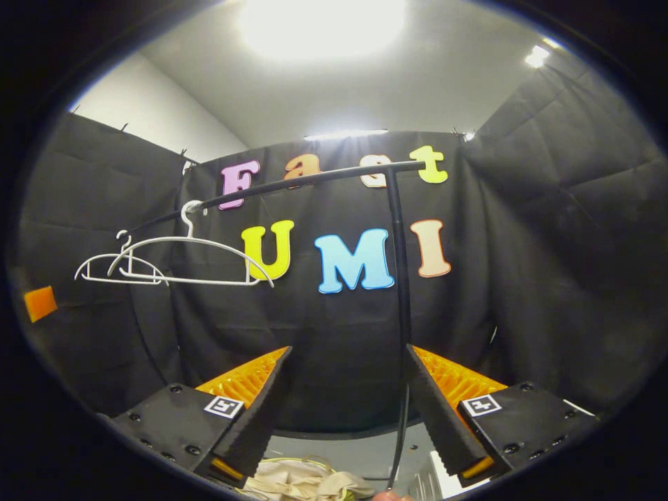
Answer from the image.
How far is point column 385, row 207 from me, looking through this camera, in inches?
42.4in.
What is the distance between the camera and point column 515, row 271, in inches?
28.8in.
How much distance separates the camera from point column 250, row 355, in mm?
958mm.
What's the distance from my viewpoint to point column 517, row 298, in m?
0.695m.
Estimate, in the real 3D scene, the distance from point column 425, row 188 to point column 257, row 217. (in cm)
91.6cm.
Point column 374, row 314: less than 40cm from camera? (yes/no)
No.
